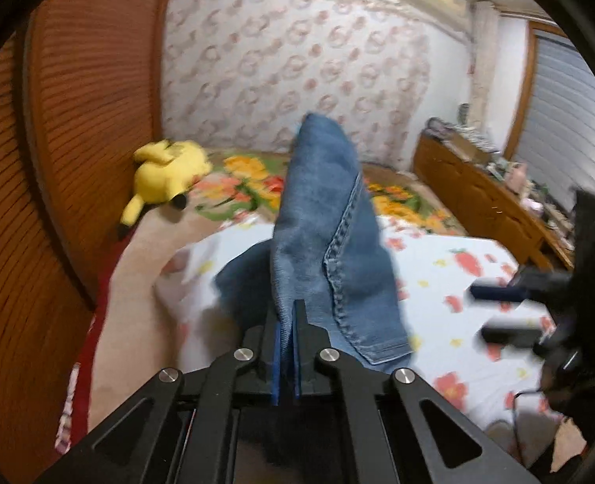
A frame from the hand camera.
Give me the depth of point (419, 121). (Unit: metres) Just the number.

1.802

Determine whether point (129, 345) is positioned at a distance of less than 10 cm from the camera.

No.

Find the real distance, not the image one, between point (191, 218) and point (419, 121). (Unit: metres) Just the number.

2.075

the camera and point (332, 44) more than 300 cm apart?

No.

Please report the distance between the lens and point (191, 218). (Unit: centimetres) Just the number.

65.0

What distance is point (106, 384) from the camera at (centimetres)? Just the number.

28.5

